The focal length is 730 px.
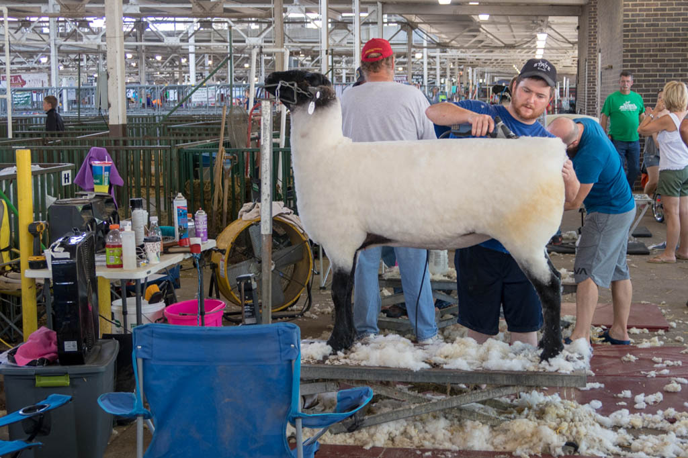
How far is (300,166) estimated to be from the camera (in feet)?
11.2

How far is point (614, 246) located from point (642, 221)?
23.3 feet

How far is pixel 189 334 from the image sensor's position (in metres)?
2.74

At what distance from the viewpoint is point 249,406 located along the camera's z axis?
2713 millimetres

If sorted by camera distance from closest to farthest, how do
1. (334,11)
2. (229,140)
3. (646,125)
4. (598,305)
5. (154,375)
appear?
(154,375), (598,305), (646,125), (229,140), (334,11)

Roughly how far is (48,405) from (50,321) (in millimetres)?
1764

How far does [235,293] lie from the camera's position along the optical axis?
621cm

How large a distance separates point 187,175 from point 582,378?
23.0ft

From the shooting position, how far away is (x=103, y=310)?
4.94m

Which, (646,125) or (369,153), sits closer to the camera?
(369,153)

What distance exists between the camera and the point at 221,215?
9133 millimetres

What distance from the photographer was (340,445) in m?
3.68

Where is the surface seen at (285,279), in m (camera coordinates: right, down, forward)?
(-0.52, 0.45, 6.44)

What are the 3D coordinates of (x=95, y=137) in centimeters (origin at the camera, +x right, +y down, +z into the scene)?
(-397, -146, 1157)

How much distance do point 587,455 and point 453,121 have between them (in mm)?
1739

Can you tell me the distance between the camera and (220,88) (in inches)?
1164

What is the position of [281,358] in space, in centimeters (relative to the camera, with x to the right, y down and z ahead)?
(-23, 48, 271)

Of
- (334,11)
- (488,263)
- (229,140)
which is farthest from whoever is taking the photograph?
(334,11)

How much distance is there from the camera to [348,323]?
144 inches

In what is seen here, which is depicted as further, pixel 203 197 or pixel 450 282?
pixel 203 197

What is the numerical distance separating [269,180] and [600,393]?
2514mm

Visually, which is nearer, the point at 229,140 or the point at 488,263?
the point at 488,263

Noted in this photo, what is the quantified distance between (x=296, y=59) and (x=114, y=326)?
103 ft
